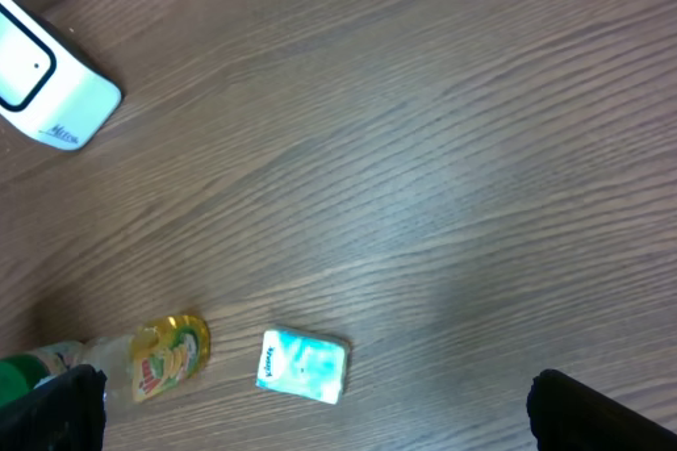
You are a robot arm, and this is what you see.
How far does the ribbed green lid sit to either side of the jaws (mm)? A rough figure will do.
277 to the left
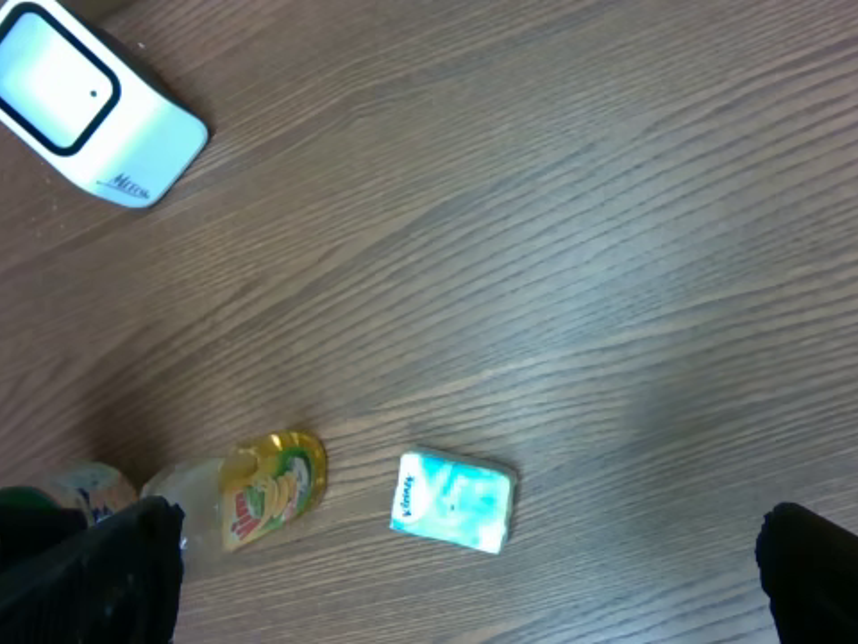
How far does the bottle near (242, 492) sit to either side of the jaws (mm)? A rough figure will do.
138 to the left
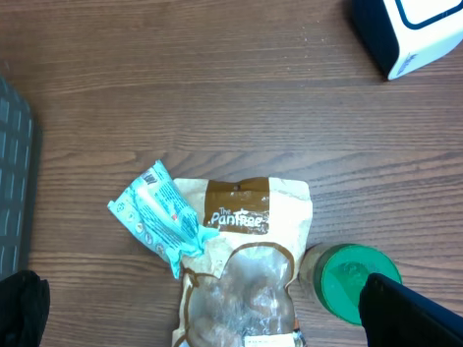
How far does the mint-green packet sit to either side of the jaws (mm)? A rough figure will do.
46 to the left
